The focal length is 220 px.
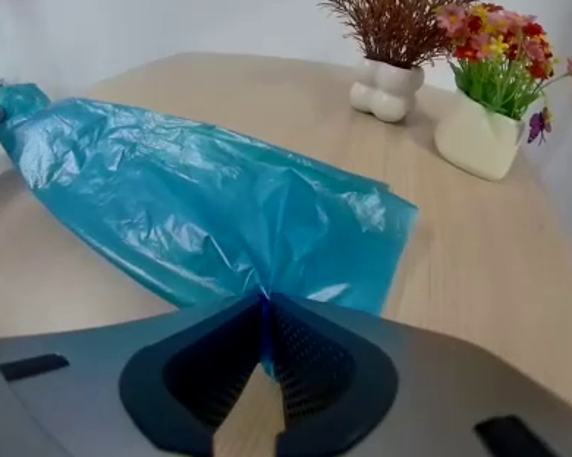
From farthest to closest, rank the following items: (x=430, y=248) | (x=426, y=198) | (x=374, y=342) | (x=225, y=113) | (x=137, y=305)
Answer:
(x=225, y=113) > (x=426, y=198) > (x=430, y=248) > (x=137, y=305) > (x=374, y=342)

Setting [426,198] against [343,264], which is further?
[426,198]

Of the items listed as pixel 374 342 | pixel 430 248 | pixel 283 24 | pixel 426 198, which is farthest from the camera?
pixel 283 24

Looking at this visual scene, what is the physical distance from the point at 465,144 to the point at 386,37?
0.552ft

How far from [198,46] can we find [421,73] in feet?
2.443

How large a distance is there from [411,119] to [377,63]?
113 millimetres

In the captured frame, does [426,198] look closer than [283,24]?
Yes

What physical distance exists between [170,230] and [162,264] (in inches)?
0.91

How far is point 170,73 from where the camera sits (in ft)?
1.292

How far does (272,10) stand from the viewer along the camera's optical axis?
16.90 inches

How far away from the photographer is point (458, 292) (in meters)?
0.138

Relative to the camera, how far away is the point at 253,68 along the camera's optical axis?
42.5 centimetres

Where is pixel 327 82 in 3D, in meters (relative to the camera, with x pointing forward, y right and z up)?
(0.381, 0.092, 0.291)

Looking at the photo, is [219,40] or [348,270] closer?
[348,270]

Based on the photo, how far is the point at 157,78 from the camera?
37.4 centimetres

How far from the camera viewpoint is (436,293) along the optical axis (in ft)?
0.451

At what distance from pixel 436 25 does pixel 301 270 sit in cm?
29.8

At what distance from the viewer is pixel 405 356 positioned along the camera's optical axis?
0.058m

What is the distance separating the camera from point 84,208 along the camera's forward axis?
136 mm

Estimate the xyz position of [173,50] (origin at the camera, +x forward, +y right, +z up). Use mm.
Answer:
(605, -434, 677)

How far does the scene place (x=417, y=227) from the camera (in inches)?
6.71

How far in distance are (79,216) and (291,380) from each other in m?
0.185

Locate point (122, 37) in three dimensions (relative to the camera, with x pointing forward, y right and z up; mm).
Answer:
(607, -762, 854)
